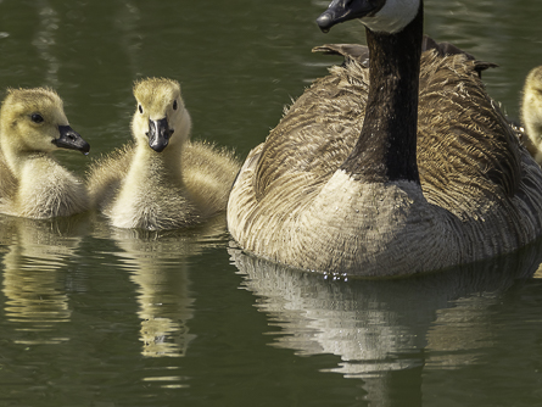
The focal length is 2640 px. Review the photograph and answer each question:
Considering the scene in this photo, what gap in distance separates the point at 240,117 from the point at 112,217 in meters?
4.03

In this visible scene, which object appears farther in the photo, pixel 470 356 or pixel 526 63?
pixel 526 63

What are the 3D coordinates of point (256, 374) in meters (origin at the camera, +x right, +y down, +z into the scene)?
(-0.08, 0.93, 14.46)

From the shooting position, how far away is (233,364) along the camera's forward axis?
14768 millimetres

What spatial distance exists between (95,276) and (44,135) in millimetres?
2277

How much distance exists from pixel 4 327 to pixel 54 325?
0.30 metres

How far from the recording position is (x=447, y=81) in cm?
1948

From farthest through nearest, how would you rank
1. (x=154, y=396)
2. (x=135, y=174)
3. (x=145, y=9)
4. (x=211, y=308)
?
1. (x=145, y=9)
2. (x=135, y=174)
3. (x=211, y=308)
4. (x=154, y=396)

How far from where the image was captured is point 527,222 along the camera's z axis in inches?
740

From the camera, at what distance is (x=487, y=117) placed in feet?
61.9

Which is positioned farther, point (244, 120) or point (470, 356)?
point (244, 120)

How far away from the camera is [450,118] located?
739 inches

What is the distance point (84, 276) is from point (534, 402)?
4.73 metres

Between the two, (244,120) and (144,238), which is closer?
(144,238)

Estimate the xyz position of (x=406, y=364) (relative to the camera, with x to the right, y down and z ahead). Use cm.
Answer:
(76, 90, 1482)

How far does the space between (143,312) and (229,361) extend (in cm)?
171

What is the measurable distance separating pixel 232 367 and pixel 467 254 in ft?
11.2

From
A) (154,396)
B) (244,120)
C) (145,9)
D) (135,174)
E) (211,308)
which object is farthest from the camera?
(145,9)

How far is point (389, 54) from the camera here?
16.8 meters

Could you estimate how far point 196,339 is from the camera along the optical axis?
15588mm

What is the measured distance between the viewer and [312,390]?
46.2 ft

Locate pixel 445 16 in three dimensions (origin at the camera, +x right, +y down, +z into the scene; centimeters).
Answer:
(187, -201, 2835)

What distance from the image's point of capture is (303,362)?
14782 mm
